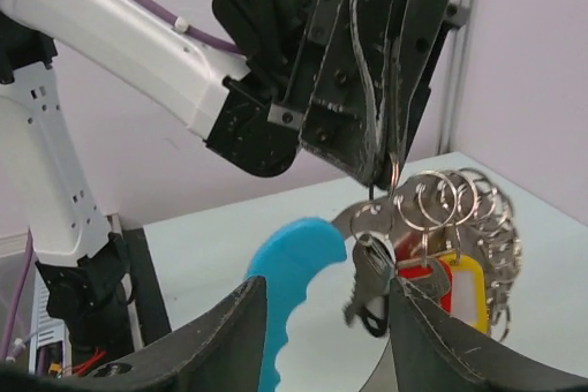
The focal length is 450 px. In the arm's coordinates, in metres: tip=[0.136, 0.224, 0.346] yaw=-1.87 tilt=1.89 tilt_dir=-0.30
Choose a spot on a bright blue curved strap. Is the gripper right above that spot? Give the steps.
Bright blue curved strap: at (308, 243)
Going straight down, the gripper lands: below the image
Gap right in the image ≈ -0.006 m
Gap up in the image ≈ 0.021 m
Image right, in the arm's axes = (cos(yaw), sin(yaw)) = (cos(-1.87), sin(-1.87)) = (-0.295, -0.956)
Image up, in the arm's axes = (-sin(yaw), cos(yaw)) = (0.956, -0.295)
Move = gap right · image right + gap up · image up = -0.006 · (-0.295, -0.956) + 0.021 · (0.956, -0.295) = (0.022, 0.000) m
Goal = tip + move = (0.136, 0.224) + (0.022, 0.000) = (0.158, 0.224) m
Length of the move = √(0.022² + 0.000²) = 0.022 m
Lined up (within 0.02 m)? 0.022 ≥ 0.02, so no
